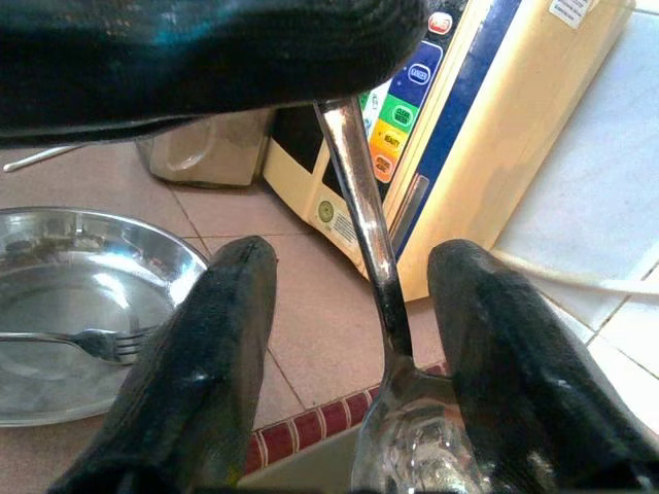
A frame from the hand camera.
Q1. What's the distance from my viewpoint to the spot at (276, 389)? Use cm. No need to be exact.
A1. Roughly 24 cm.

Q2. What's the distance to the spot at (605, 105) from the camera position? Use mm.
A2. Estimated at 346 mm.

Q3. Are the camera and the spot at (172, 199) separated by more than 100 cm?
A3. No

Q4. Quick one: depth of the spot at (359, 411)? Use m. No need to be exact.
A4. The depth is 0.26 m.

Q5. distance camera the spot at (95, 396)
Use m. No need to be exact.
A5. It's roughly 0.20 m from the lens.

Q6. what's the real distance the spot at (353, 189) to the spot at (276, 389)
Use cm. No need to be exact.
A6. It's about 19 cm.

